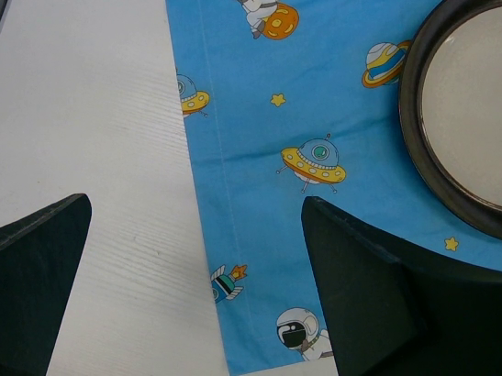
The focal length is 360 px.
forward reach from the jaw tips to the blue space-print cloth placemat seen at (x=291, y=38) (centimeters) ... 20.2
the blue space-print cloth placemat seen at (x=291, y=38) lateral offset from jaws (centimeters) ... right by 7.8
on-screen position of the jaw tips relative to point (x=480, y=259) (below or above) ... above
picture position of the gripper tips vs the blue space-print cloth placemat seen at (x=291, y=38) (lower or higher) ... lower
